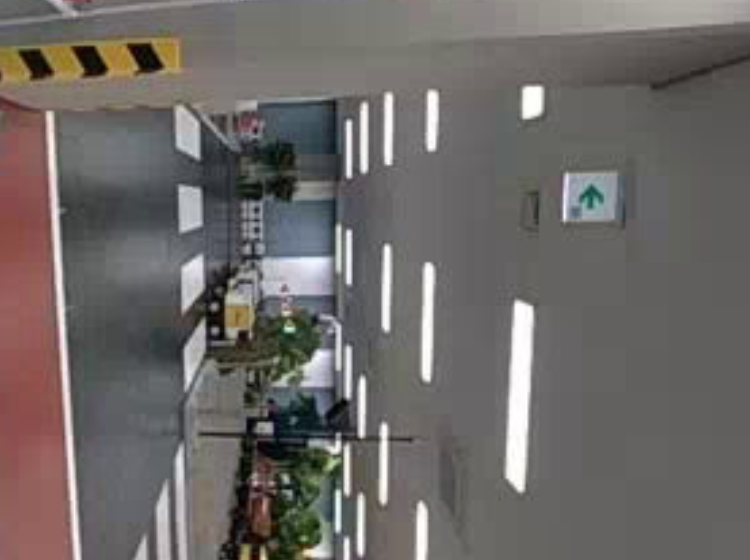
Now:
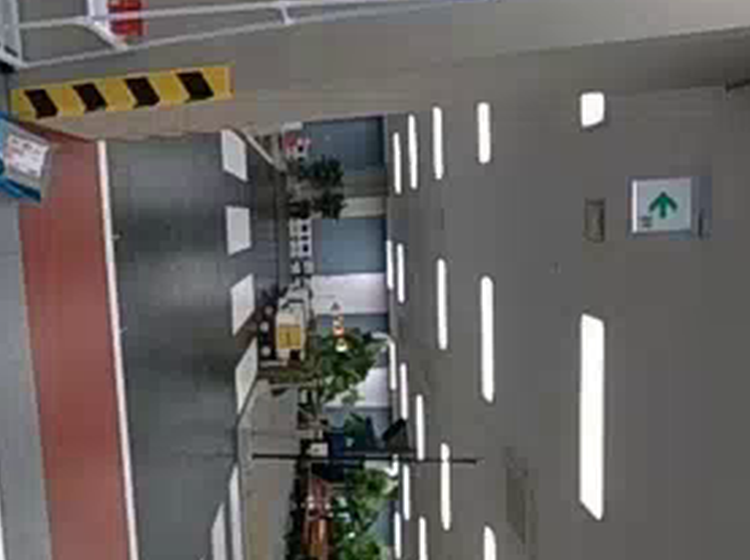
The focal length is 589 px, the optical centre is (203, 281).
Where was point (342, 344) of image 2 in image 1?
[290, 326]
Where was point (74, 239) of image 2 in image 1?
[18, 212]
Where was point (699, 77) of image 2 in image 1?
[630, 75]
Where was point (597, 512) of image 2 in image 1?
[520, 489]
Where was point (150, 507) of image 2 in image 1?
[93, 484]
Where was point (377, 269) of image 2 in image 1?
[327, 252]
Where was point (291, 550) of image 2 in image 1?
[234, 525]
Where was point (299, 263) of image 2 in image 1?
[250, 245]
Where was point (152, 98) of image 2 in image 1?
[101, 69]
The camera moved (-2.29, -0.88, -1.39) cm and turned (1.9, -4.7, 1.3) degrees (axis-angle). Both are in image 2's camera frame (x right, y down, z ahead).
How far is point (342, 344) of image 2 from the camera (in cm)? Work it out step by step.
Same point in image 1: (290, 326)
Lens distortion: small
Without the rotation = (290, 326) rotated by (-1.9, 4.7, -1.3) degrees = (342, 344)
Parallax in x = 342 − 342 = 0 px, too small to triangulate
Depth ≈ 943.3 cm
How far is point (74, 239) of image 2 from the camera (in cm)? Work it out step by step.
Same point in image 1: (18, 212)
Lens distortion: small
Without the rotation = (18, 212) rotated by (-1.9, 4.7, -1.3) degrees = (69, 237)
Parallax in x = 69 − 74 = -5 px, too small to triangulate
Depth ≈ 274.2 cm
